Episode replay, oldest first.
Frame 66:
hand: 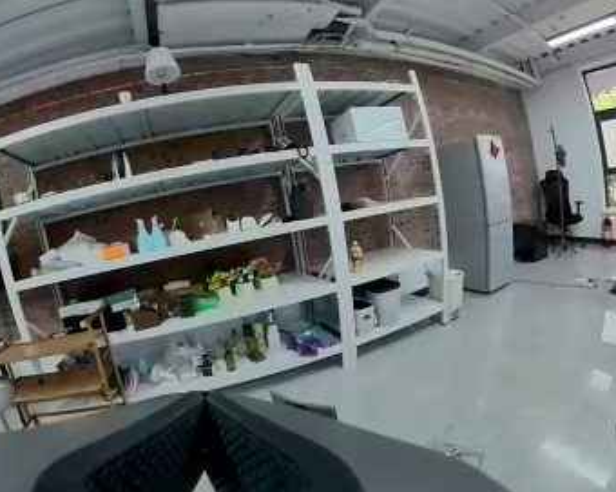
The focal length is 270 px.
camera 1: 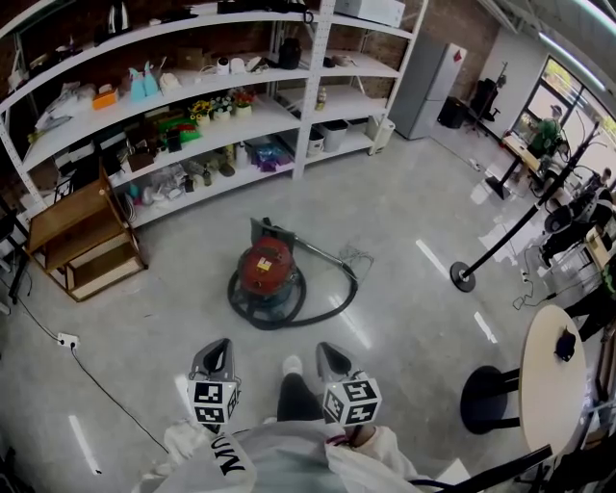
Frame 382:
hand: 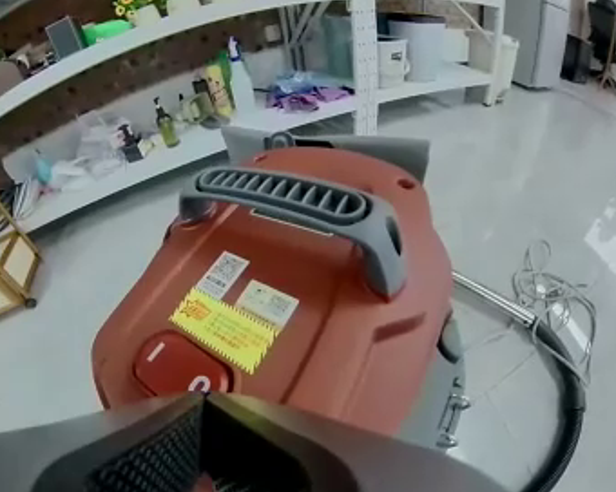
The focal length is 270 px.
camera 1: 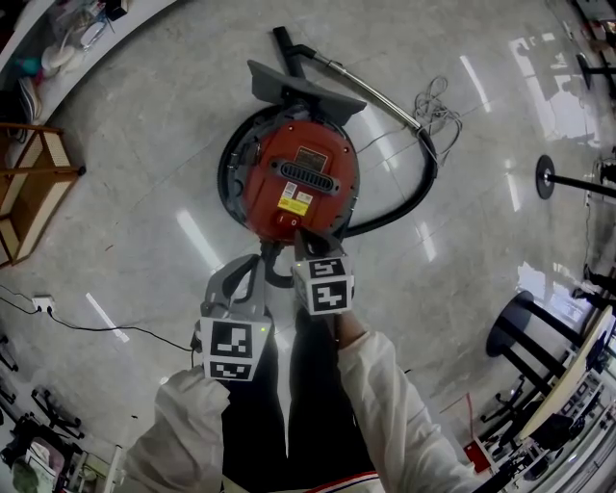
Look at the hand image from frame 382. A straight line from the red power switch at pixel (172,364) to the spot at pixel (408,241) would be 0.15 meters long.
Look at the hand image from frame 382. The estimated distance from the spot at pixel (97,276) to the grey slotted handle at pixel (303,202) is 0.86 meters.
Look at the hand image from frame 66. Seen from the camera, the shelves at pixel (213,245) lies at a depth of 1.36 meters.
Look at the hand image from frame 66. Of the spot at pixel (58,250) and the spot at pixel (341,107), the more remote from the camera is the spot at pixel (341,107).
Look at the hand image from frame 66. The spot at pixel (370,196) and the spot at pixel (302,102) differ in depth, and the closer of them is the spot at pixel (302,102).
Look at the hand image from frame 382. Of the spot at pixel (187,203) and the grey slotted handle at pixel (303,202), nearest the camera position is the grey slotted handle at pixel (303,202).
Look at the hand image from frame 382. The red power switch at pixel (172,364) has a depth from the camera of 0.12 meters.
